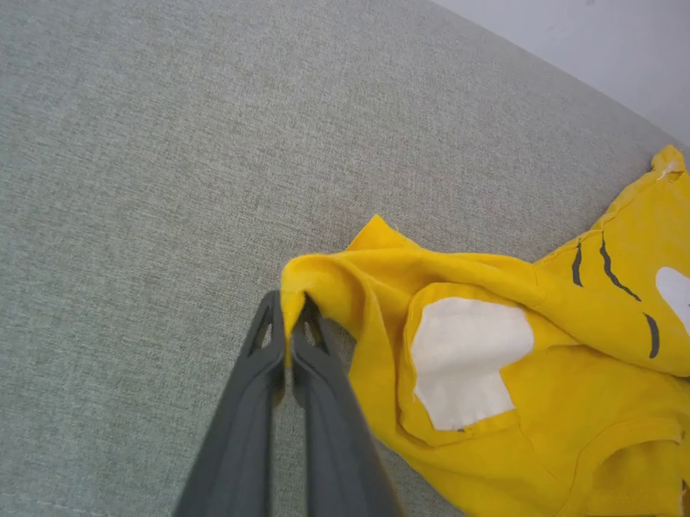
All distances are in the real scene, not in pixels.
(1) What is the distance between the spot at (443, 42) and the spot at (162, 225), measured point to point?
Solution: 28 cm.
(2) distance from camera to the spot at (315, 42)?
Solution: 23 cm.
(3) Need the farther of the spot at (625, 47) and the spot at (443, 42) from the camera.
Solution: The spot at (625, 47).
(4) From this vantage point, how far off is the spot at (68, 192)?
Solution: 13 cm.
(5) How far into the scene is the spot at (506, 425), counting from the camera?
Solution: 17 cm.
(6) I need to know which is nearer the camera, the spot at (162, 225) or the spot at (167, 54).
Solution: The spot at (162, 225).
(7) What is the distance between the spot at (68, 192) and the spot at (315, 42), measured point to point?
Solution: 17 cm.
